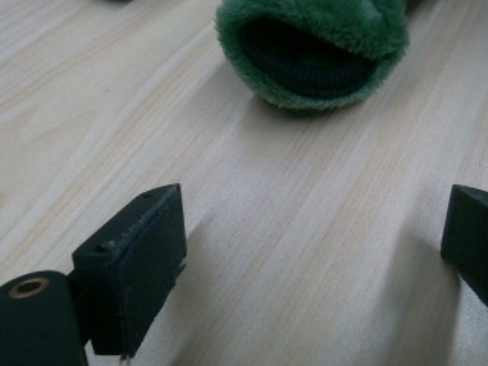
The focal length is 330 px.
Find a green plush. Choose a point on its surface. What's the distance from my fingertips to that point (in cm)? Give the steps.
Where the fingertips would meet: at (313, 205), depth ≈ 11.4 cm
Green plush: at (314, 49), depth ≈ 11.8 cm
Ahead = object depth - fingertip depth = 11.8 - 11.4 = 0.4 cm
Right of the fingertips ≈ 0.1 cm
Down from the fingertips ≈ -5.5 cm
Straight-line distance = sqrt(ahead^2 + right^2 + down^2) = sqrt(0.4^2 + 0.1^2 + (-5.5)^2) = 5.5 cm
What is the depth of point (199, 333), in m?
0.092
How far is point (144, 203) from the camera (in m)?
0.076
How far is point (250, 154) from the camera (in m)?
0.120
